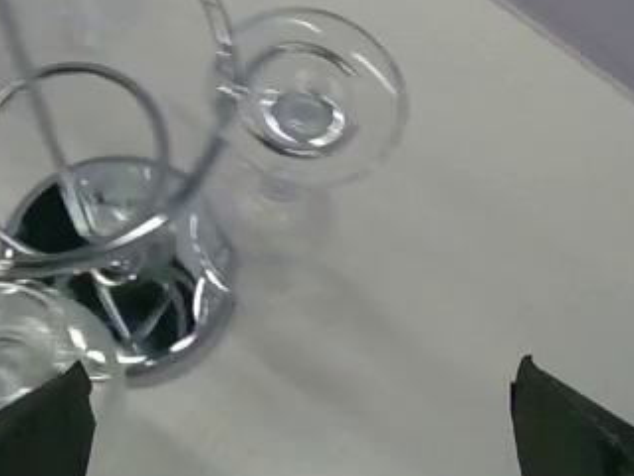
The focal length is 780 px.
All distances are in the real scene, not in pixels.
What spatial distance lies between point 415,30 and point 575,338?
25.3cm

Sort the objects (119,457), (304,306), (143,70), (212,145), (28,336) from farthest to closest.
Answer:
(143,70)
(304,306)
(119,457)
(212,145)
(28,336)

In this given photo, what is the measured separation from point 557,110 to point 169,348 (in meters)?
0.334

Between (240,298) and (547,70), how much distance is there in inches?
11.54

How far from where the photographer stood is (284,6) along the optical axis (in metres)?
0.580

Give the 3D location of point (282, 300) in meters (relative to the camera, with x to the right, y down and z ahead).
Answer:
(-0.022, 0.041, 0.503)

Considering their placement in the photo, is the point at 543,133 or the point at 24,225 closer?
the point at 24,225

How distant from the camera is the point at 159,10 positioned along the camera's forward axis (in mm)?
565

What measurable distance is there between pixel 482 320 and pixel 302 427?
14.0 cm

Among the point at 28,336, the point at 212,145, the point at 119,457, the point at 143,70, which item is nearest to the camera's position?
the point at 28,336

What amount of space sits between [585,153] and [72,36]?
0.375 metres

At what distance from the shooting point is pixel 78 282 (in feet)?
1.532

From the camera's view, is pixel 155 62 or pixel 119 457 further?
pixel 155 62

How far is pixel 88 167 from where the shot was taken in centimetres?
50.3

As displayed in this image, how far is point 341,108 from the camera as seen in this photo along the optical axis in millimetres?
285

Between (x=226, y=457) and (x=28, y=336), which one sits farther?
(x=226, y=457)

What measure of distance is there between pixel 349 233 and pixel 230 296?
92 millimetres

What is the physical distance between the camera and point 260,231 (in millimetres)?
517

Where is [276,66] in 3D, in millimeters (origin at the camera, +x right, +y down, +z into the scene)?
(-14, -61, 282)

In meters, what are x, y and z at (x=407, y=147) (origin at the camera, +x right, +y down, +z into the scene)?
(0.064, -0.063, 0.554)

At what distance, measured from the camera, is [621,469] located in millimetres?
93

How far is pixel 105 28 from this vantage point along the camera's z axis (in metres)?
0.554

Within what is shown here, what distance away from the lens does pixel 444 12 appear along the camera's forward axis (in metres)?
0.598
